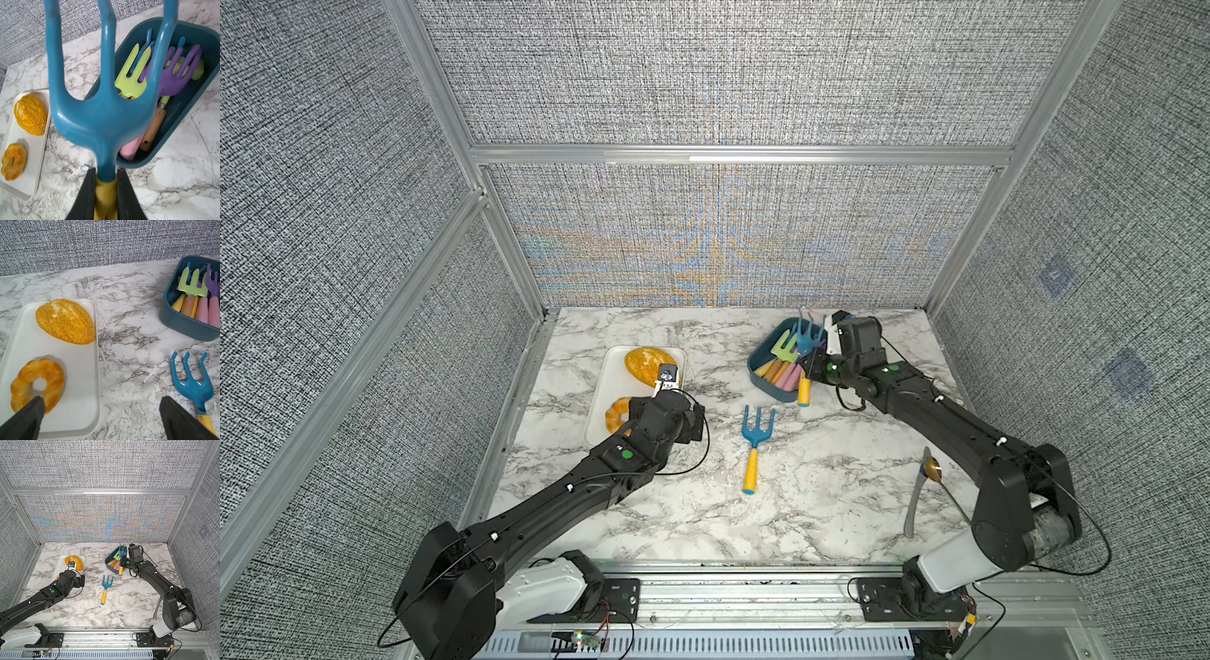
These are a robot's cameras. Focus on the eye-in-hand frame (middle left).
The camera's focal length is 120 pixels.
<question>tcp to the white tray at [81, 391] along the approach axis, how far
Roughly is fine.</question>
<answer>108 millimeters</answer>
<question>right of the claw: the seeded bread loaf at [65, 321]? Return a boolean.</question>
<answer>False</answer>
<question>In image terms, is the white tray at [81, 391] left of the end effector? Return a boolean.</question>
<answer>True</answer>
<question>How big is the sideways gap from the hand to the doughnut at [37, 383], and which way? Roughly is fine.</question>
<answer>128 millimeters to the left</answer>
